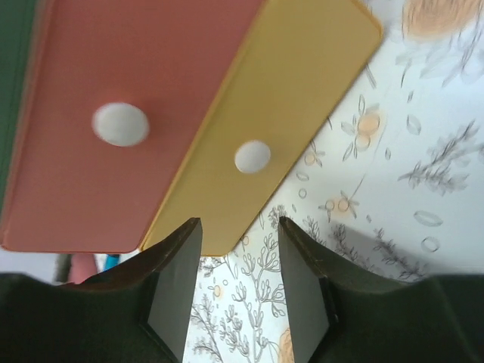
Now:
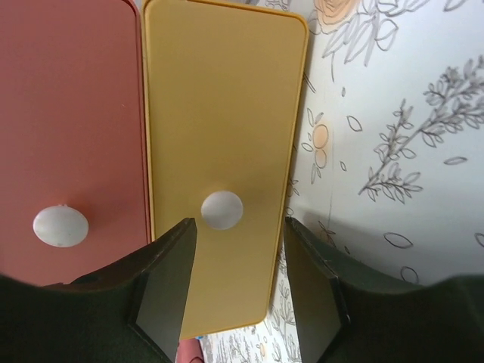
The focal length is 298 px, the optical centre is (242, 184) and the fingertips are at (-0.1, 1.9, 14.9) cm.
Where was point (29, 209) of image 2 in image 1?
[97, 97]
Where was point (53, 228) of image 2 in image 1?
[116, 124]
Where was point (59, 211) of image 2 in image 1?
[129, 110]
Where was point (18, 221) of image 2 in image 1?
[80, 104]
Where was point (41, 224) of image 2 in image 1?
[107, 118]
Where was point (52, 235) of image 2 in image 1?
[112, 131]
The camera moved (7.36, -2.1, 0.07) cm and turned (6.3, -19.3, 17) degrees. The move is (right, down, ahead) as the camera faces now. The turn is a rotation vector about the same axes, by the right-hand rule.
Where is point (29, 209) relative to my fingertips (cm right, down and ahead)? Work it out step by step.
Match in image 1: (97, 97)
Lens distortion: small
With the camera's turn undone = (97, 97) rotated by (-6.3, 19.3, -17) degrees = (196, 165)
Disparity in x = 196 - 29 = 167 px
Pixels from centre = 196 - 242 = -46 px
Depth = (focal length * move right - pixels from centre * move ahead) / disparity = (298 * 7.36 - (-46) * 0.07) / 167 = (2193.28 - (-3.22)) / 167 = 2196.5 / 167 = 13.2 cm
Right of the camera = (x - centre x) * depth / focal length = (29 - 242) * 13.2 / 298 = -9.4 cm
Down from the camera = (y - centre y) * depth / focal length = (209 - 184) * 13.2 / 298 = 1.1 cm
Offset = (right, down, depth) - fingertips = (-9.4, 1.1, 13.2) - (-0.1, 1.9, 14.9) = (-9.3, -0.8, -1.7) cm
Between the fingers? no
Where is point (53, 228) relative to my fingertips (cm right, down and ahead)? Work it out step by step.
Match in image 1: (116, 124)
Lens distortion: small
With the camera's turn undone = (116, 124) rotated by (-6.3, 19.3, -17) degrees = (217, 182)
Disparity in x = 217 - 53 = 164 px
Pixels from centre = 217 - 242 = -25 px
Depth = (focal length * move right - pixels from centre * move ahead) / disparity = (298 * 7.36 - (-25) * 0.07) / 164 = (2193.28 - (-1.75)) / 164 = 2195.03 / 164 = 13.4 cm
Right of the camera = (x - centre x) * depth / focal length = (53 - 242) * 13.4 / 298 = -8.5 cm
Down from the camera = (y - centre y) * depth / focal length = (228 - 184) * 13.4 / 298 = 2.0 cm
Offset = (right, down, depth) - fingertips = (-8.5, 2.0, 13.4) - (-0.1, 1.9, 14.9) = (-8.4, 0.1, -1.5) cm
Between the fingers? no
